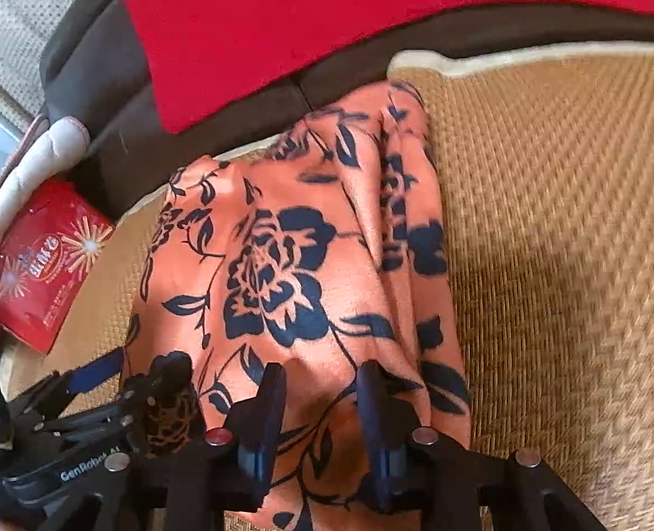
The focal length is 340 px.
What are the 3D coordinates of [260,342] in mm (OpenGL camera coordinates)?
(-27, -31, -134)

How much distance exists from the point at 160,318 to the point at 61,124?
58.1cm

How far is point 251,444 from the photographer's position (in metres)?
0.073

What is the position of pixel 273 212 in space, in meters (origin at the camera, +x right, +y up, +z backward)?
(-0.026, 0.026, -0.164)

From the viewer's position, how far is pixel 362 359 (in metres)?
0.116

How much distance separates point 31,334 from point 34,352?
11.2 cm

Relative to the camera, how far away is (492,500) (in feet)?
0.199

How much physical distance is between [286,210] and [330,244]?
3.4 cm

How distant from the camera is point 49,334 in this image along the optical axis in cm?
46.1

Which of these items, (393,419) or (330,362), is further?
(330,362)

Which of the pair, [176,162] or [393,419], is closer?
[393,419]

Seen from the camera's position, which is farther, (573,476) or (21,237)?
(21,237)

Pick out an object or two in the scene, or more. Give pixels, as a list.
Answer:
- woven mat [592, 251]

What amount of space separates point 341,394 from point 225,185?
172mm

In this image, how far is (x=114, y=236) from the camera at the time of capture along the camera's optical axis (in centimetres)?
54.6

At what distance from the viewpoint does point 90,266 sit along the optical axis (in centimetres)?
54.4

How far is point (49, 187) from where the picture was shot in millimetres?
478

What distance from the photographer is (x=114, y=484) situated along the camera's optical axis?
0.169 ft
